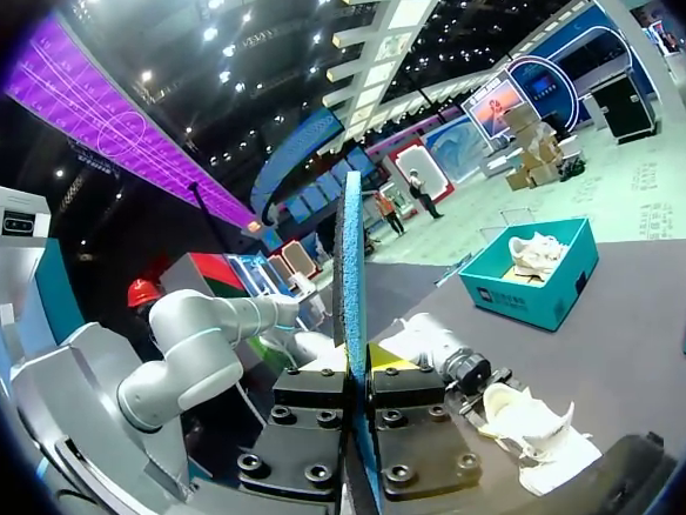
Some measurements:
Compared with pixel (266, 204), is pixel (553, 201) closer to the camera?
(A) No (B) Yes
=> (B)
How far is pixel (550, 198) from me, looking through this camera?
(A) 8.4 ft (B) 5.1 ft
=> (A)
Depth estimate for pixel (163, 228), please.
(A) 4.0 ft (B) 19.0 ft (C) 41.6 ft (D) 8.7 ft
=> (B)
